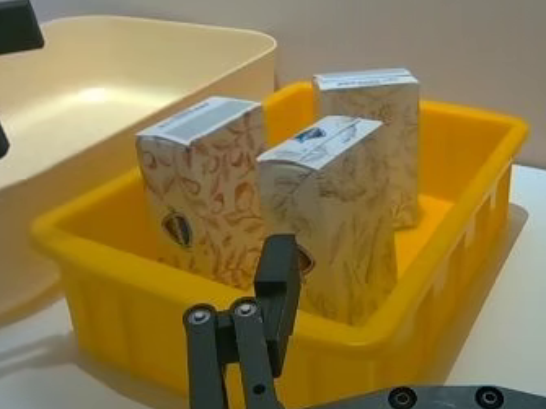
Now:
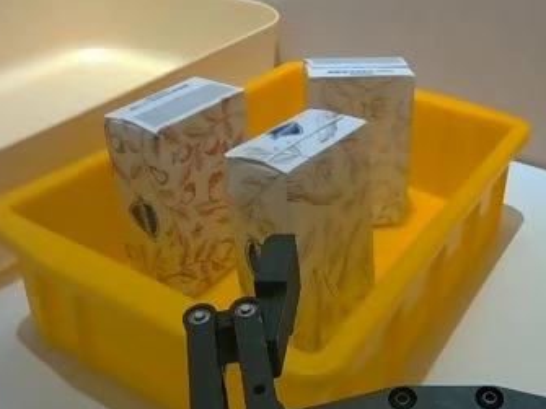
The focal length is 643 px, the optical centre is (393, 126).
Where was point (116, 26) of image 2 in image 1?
[115, 66]
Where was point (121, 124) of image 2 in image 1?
[153, 140]
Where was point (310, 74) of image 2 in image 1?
[321, 87]
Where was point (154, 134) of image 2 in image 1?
[186, 146]
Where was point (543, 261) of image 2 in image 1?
out of view
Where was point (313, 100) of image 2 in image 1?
[326, 111]
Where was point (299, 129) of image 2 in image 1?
[321, 133]
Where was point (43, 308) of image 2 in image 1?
[88, 320]
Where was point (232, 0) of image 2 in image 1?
[229, 32]
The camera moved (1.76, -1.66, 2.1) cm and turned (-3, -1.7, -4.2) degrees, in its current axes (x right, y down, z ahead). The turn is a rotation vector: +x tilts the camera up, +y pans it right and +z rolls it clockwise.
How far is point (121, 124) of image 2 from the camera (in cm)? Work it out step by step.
In image 1: (153, 140)
Lens distortion: small
Without the rotation = (153, 140) rotated by (3, 1.7, 4.2) degrees = (175, 90)
Shift in x = 175 - 121 = 54 px
Pixels from centre = 175 - 393 = -218 px
Depth = (focal length · move right - pixels from centre · move ahead) / shift = (643 · 1.76 - (-218) · 2.1) / 54 = (1131.68 - (-457.8)) / 54 = 1589.48 / 54 = 29.4 cm
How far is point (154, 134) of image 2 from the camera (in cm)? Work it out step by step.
In image 1: (186, 146)
Lens distortion: small
Without the rotation = (186, 146) rotated by (3, 1.7, 4.2) degrees = (207, 98)
Shift in x = 207 - 154 = 53 px
Pixels from centre = 207 - 393 = -186 px
Depth = (focal length · move right - pixels from centre · move ahead) / shift = (643 · 1.76 - (-186) · 2.1) / 53 = (1131.68 - (-390.6)) / 53 = 1522.28 / 53 = 28.7 cm
